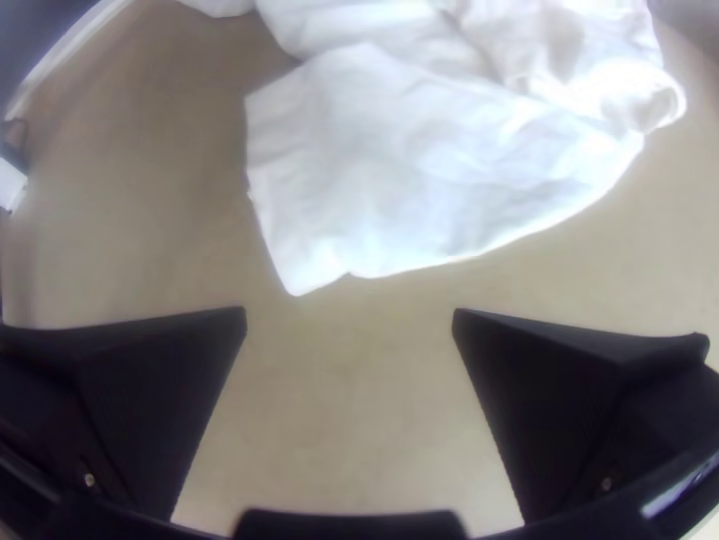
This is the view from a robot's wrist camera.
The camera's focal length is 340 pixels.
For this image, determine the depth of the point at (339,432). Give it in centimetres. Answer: 15.4
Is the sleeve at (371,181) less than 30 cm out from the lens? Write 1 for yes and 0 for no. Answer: 1
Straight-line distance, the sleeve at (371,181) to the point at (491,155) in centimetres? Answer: 7.7
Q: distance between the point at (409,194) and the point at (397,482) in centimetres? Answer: 14.6
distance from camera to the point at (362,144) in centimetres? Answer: 16.5
